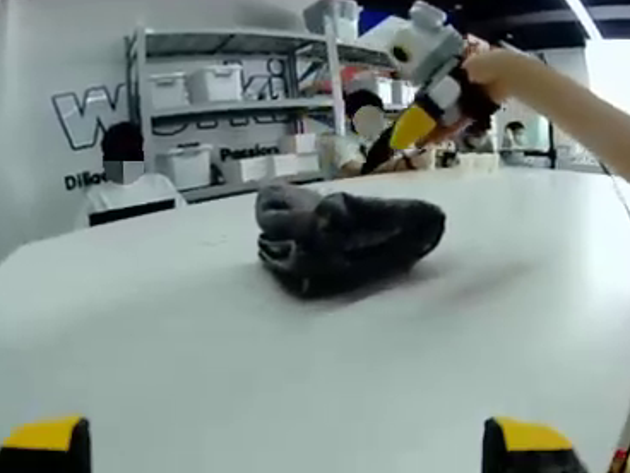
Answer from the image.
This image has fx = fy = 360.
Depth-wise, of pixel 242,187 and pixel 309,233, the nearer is pixel 309,233.
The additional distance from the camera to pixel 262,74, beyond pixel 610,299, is 272 centimeters.
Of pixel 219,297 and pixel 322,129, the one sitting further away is pixel 322,129.
